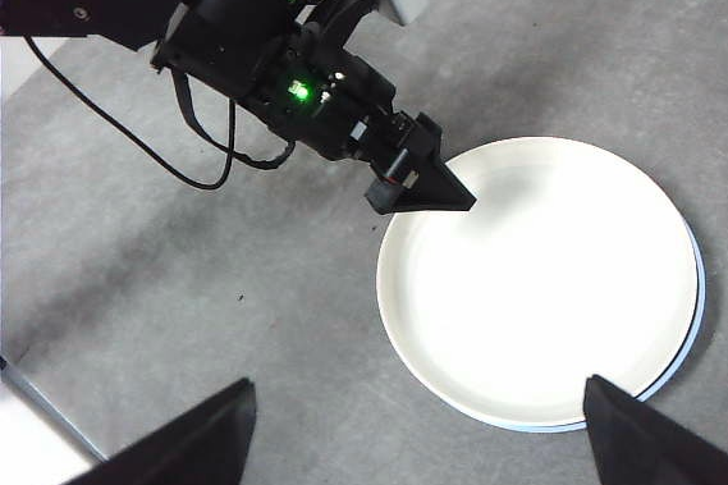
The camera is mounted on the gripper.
how far ahead along the gripper direction is the white plate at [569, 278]
=> ~25.7 cm
Left/right offset of the white plate with respect to the end effector?
=> 10.2 cm right
